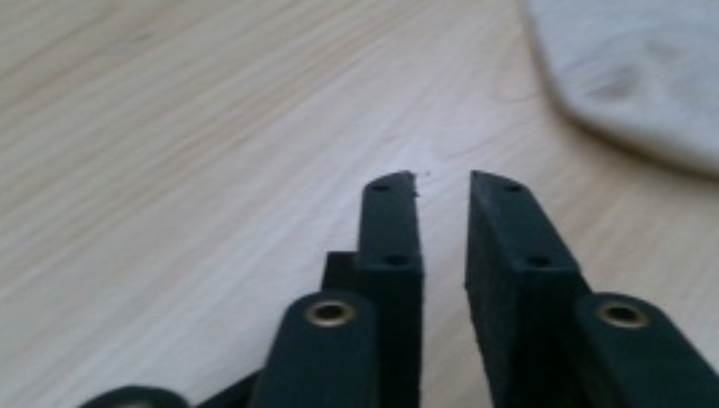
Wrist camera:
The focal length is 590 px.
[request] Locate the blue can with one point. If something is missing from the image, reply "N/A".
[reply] N/A
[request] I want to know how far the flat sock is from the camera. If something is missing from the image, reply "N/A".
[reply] About 0.192m
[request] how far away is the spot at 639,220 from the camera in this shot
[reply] About 0.159m
